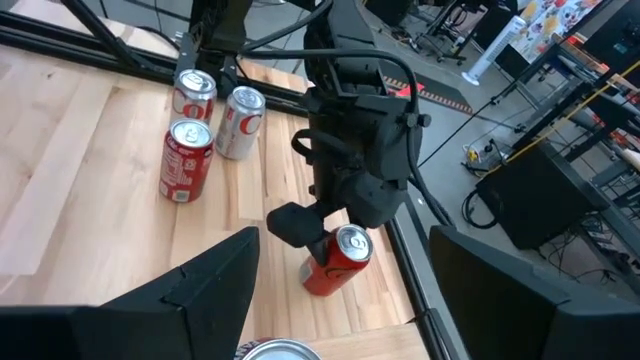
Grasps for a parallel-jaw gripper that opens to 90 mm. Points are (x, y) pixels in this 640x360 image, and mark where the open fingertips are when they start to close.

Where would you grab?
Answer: [[155, 142], [220, 156]]

